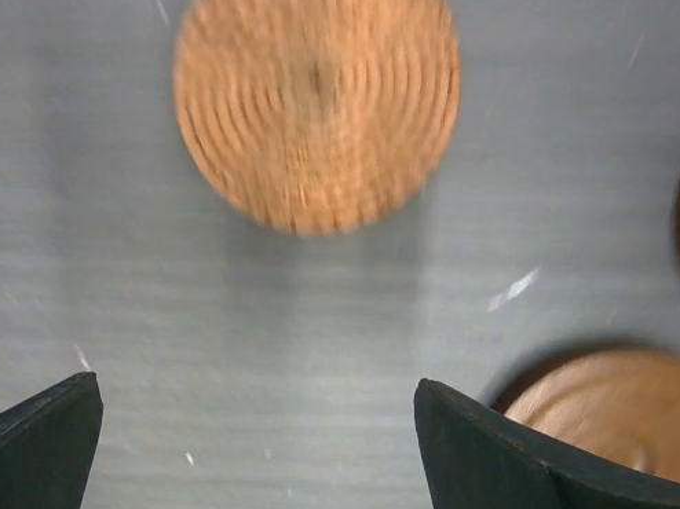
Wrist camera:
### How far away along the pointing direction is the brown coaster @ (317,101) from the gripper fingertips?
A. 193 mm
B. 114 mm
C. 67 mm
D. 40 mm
B

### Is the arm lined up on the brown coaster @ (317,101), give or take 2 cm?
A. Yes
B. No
B

